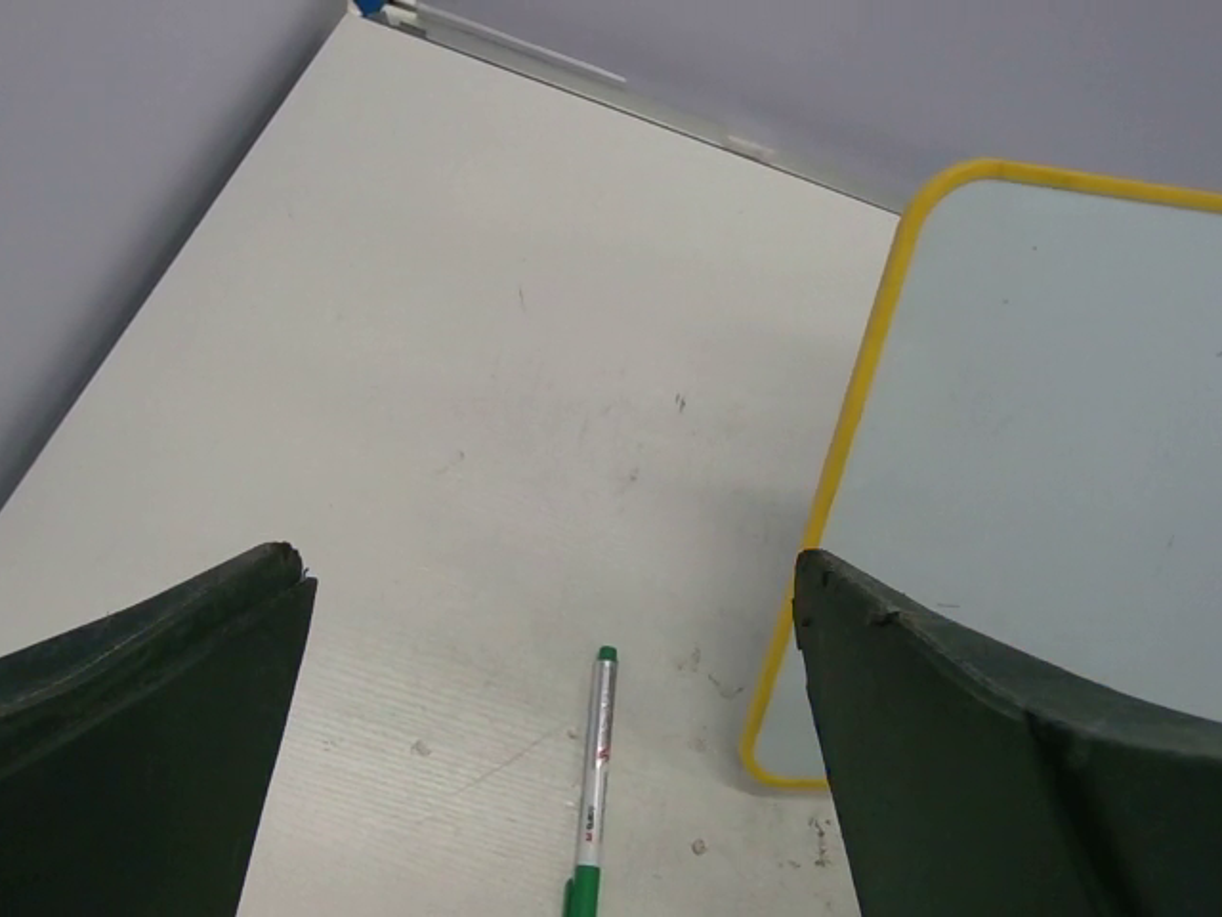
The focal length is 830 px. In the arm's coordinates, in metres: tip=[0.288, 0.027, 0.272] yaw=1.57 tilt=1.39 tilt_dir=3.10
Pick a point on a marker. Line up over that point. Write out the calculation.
Marker: pixel (598, 740)
Going straight down, the gripper lands at: (445, 777)
Offset right in the picture ≈ 0.070 m
Offset up in the picture ≈ 0.020 m
Picture right, in the arm's axes = (cos(yaw), sin(yaw)) = (cos(1.57), sin(1.57)) = (0.001, 1.000)
Picture up, in the arm's axes = (-sin(yaw), cos(yaw)) = (-1.000, 0.001)
Move = offset right * picture right + offset up * picture up = 0.070 * (0.001, 1.000) + 0.020 * (-1.000, 0.001) = (-0.020, 0.070) m
Goal = tip + move = (0.288, 0.027) + (-0.020, 0.070) = (0.268, 0.097) m
Length of the move = sqrt((-0.020)^2 + 0.070^2) = 0.073 m
Already lined up (within 0.02 m)? 0.073 >= 0.02, so no
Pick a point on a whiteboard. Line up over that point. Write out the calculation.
Whiteboard: pixel (1110, 486)
Going straight down, the gripper lands at: (445, 777)
Offset right in the picture ≈ 0.220 m
Offset up in the picture ≈ 0.083 m
Picture right, in the arm's axes = (cos(yaw), sin(yaw)) = (cos(1.57), sin(1.57)) = (0.001, 1.000)
Picture up, in the arm's axes = (-sin(yaw), cos(yaw)) = (-1.000, 0.001)
Move = offset right * picture right + offset up * picture up = 0.220 * (0.001, 1.000) + 0.083 * (-1.000, 0.001) = (-0.083, 0.220) m
Goal = tip + move = (0.288, 0.027) + (-0.083, 0.220) = (0.205, 0.247) m
Length of the move = sqrt((-0.083)^2 + 0.220^2) = 0.235 m
Already lined up (within 0.02 m)? 0.235 >= 0.02, so no
